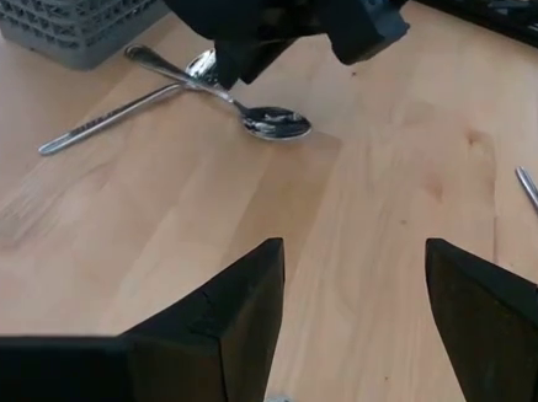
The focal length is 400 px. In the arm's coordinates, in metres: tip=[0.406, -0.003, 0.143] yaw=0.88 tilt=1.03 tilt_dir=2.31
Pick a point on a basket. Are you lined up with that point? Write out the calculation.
Basket: at (69, 14)
Spot straight below the gripper: (275, 382)
Gap right in the image ~ -0.177 m
Gap up in the image ~ 0.226 m
Image right, in the arm's axes = (cos(yaw), sin(yaw)) = (cos(0.88), sin(0.88)) = (0.637, 0.771)
Image up, in the arm's axes = (-sin(yaw), cos(yaw)) = (-0.771, 0.637)
Move = gap right * image right + gap up * image up = -0.177 * (0.637, 0.771) + 0.226 * (-0.771, 0.637) = (-0.287, 0.007) m
New position = tip + move = (0.406, -0.003) + (-0.287, 0.007) = (0.119, 0.004) m
Length of the move = sqrt((-0.287)**2 + 0.007**2) = 0.287 m
Lined up (within 0.02 m)? 0.287 >= 0.02, so no
